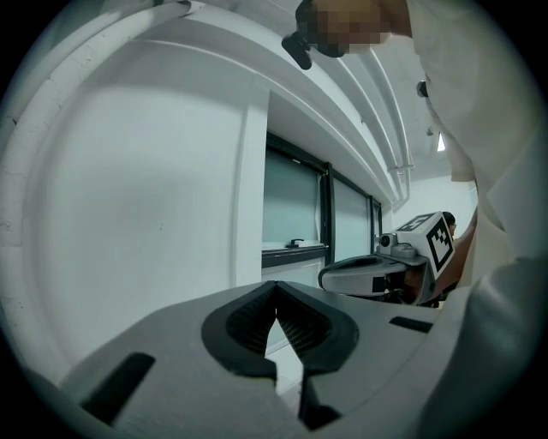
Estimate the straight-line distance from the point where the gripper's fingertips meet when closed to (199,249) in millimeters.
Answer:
322

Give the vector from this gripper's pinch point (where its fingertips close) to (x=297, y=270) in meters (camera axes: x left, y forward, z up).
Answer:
(-0.180, 0.882, -0.365)

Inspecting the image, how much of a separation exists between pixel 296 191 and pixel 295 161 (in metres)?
0.244

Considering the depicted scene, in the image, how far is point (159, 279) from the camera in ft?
0.867

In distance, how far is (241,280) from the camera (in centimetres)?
38.0

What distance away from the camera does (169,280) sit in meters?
0.280

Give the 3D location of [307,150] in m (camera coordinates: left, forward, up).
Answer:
(-0.299, 1.058, 0.610)

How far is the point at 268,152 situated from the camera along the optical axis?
2.896 feet

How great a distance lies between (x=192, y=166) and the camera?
1.105 feet

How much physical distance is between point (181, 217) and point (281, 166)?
0.813m

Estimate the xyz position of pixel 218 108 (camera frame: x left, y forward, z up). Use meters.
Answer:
(0.211, 0.382, 0.420)

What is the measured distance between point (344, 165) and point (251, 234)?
1.308 meters

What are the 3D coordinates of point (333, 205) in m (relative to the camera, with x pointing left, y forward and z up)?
(-0.573, 1.184, 0.129)

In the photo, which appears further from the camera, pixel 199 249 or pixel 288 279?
pixel 288 279

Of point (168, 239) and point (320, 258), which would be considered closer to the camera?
point (168, 239)

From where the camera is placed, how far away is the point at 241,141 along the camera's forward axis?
428 millimetres

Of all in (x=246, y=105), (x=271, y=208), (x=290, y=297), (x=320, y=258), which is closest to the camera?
(x=290, y=297)

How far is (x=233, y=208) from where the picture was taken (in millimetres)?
403

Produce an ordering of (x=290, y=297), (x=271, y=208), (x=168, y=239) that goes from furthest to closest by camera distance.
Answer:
(x=271, y=208) → (x=168, y=239) → (x=290, y=297)

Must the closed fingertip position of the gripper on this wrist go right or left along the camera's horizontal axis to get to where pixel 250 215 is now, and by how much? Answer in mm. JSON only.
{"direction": "left", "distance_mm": 86}

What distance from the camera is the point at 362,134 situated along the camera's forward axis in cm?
99.9

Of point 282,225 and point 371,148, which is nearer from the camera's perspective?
point 282,225

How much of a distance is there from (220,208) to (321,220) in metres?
1.007

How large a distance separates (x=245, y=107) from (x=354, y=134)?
3.771 ft

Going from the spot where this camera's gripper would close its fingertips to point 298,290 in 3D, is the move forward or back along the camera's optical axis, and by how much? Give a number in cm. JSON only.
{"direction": "back", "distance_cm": 2.1}

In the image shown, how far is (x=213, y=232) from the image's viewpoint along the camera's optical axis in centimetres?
36.7

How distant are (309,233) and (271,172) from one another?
0.592 m
